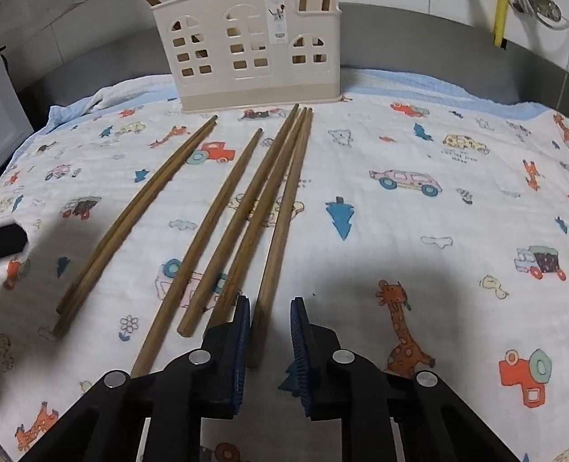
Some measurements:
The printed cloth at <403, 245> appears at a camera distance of 0.153m.
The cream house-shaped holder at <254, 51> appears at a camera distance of 0.239m.
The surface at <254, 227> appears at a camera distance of 0.166m.
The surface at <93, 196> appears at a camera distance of 0.208m.
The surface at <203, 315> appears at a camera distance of 0.133m.
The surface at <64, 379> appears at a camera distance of 0.104m.
